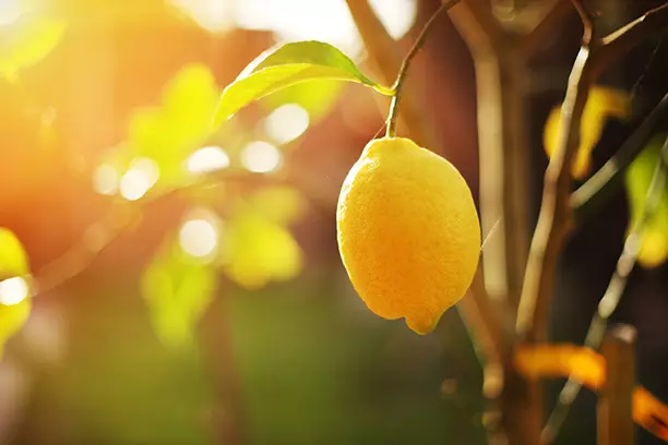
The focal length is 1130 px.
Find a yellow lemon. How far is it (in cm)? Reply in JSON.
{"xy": [408, 231], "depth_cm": 48.4}
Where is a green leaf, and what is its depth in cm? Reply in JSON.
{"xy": [288, 74], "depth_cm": 50.2}
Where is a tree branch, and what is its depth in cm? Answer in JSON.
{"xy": [553, 208], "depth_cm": 64.6}
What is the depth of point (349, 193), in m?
0.496
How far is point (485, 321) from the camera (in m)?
0.754
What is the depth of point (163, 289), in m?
0.902
